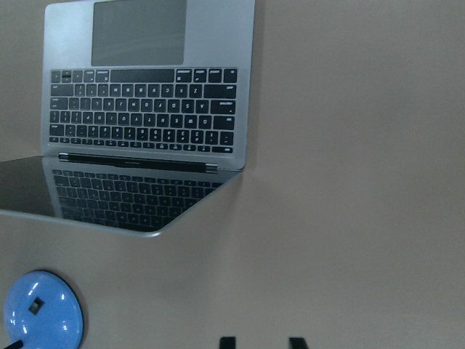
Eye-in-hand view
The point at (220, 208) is 0.0 centimeters above the table.
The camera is 39.1 centimeters above the table.
